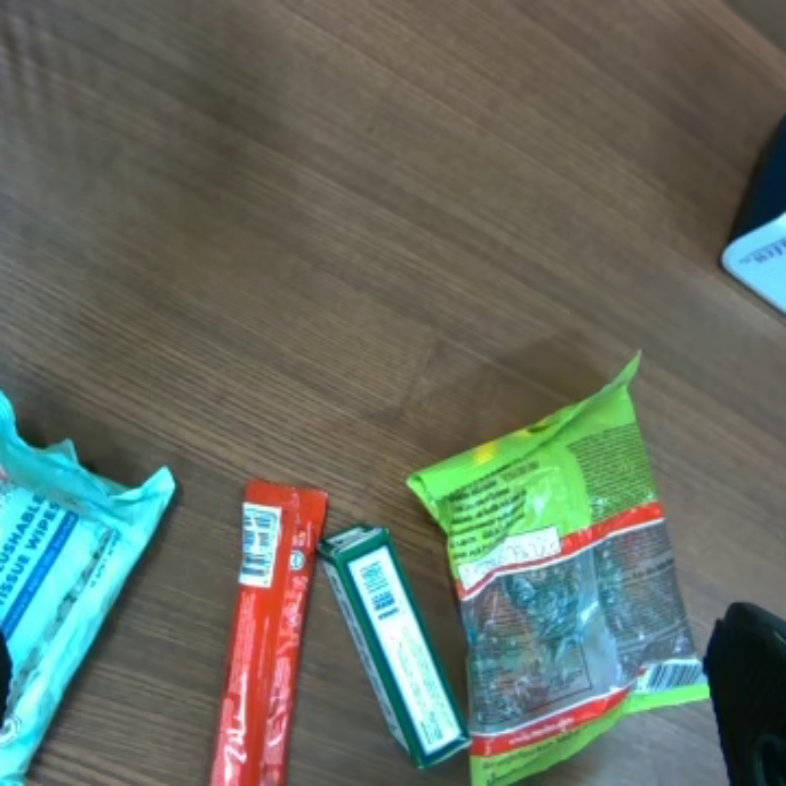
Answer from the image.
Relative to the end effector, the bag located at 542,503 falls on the right.
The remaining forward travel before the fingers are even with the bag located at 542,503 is 18.2 centimeters.
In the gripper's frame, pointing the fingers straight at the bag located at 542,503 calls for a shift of 7.8 centimeters right and 10.3 centimeters down.
